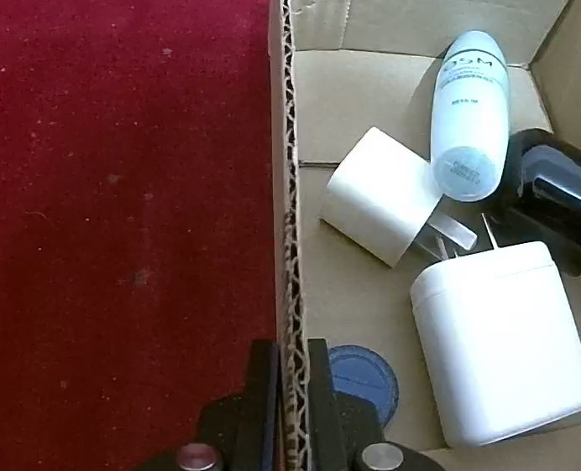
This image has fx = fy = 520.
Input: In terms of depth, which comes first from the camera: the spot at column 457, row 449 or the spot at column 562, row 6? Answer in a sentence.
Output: Looking at the spot at column 457, row 449 and the spot at column 562, row 6, the camera sits closer to the spot at column 457, row 449.
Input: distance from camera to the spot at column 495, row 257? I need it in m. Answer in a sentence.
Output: The z-distance from the camera to the spot at column 495, row 257 is 0.133 m.
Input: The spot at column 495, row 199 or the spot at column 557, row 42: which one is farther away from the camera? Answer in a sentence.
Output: Ranking the spot at column 495, row 199 and the spot at column 557, row 42 by depth, the farther comes out as the spot at column 557, row 42.
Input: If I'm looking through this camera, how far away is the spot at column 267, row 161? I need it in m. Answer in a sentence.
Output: The distance between the lens and the spot at column 267, row 161 is 0.174 m.
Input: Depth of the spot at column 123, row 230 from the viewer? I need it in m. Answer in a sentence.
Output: The distance between the lens and the spot at column 123, row 230 is 0.160 m.
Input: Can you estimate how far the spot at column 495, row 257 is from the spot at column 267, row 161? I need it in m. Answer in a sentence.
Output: The direct distance between the spot at column 267, row 161 and the spot at column 495, row 257 works out to 0.082 m.
